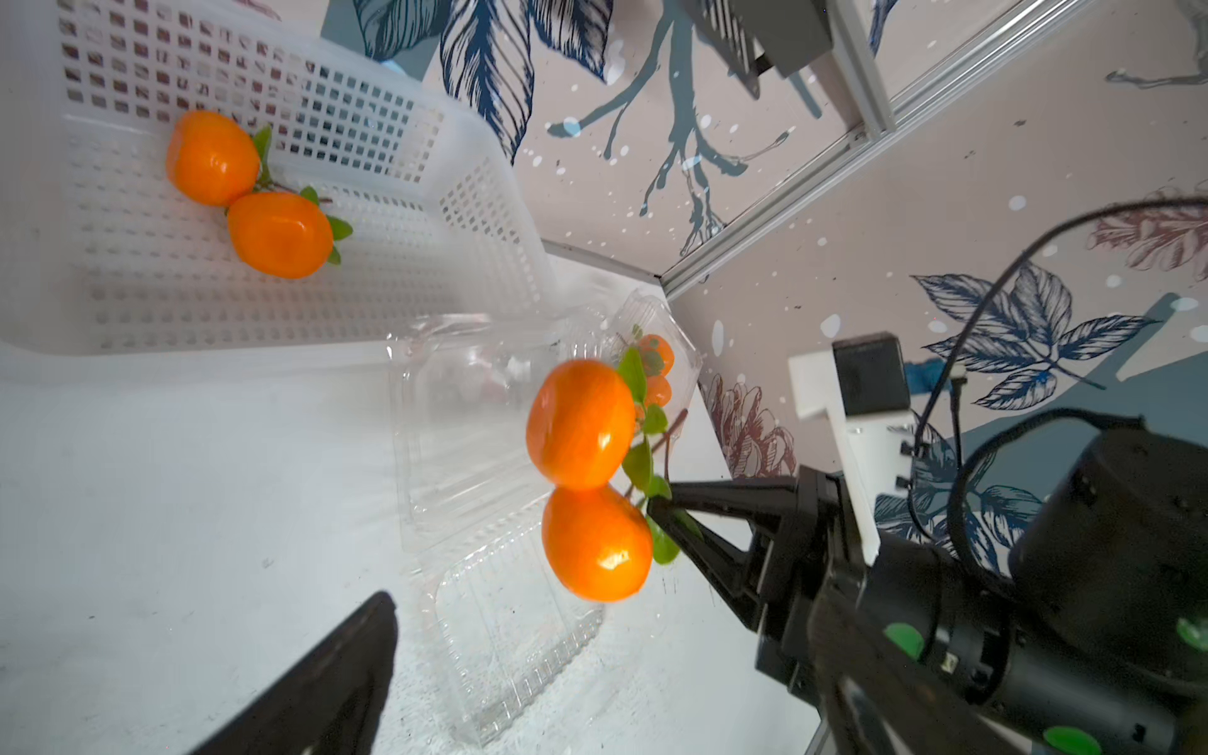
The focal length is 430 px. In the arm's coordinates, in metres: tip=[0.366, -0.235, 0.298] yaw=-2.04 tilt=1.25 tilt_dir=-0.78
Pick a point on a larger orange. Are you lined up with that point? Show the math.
Larger orange: at (598, 541)
Where the gripper would land if lowered straight down: (282, 679)
Offset right in the image ≈ 0.069 m
Offset up in the image ≈ 0.045 m
Image right, in the arm's axes = (cos(yaw), sin(yaw)) = (cos(-2.04), sin(-2.04)) = (-0.452, -0.892)
Image up, in the arm's axes = (-sin(yaw), cos(yaw)) = (0.892, -0.452)
Move = offset right × image right + offset up × image up = 0.069 × (-0.452, -0.892) + 0.045 × (0.892, -0.452) = (0.009, -0.082) m
Target = tip + move = (0.366, -0.235) + (0.009, -0.082) = (0.375, -0.317) m
Length of the move = √(0.009² + (-0.082)²) = 0.082 m
Lined up (within 0.02 m)? 0.082 ≥ 0.02, so no
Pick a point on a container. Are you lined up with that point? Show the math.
Container: at (123, 274)
Where the gripper would land if lowered straight down: (282, 679)
Offset right in the image ≈ -0.175 m
Offset up in the image ≈ 0.198 m
Image right, in the arm's axes = (cos(yaw), sin(yaw)) = (cos(-2.04), sin(-2.04)) = (-0.452, -0.892)
Image up, in the arm's axes = (-sin(yaw), cos(yaw)) = (0.892, -0.452)
Move = offset right × image right + offset up × image up = -0.175 × (-0.452, -0.892) + 0.198 × (0.892, -0.452) = (0.256, 0.067) m
Target = tip + move = (0.366, -0.235) + (0.256, 0.067) = (0.622, -0.168) m
Length of the move = √(0.256² + 0.067²) = 0.265 m
Lined up (within 0.02 m)? 0.265 ≥ 0.02, so no
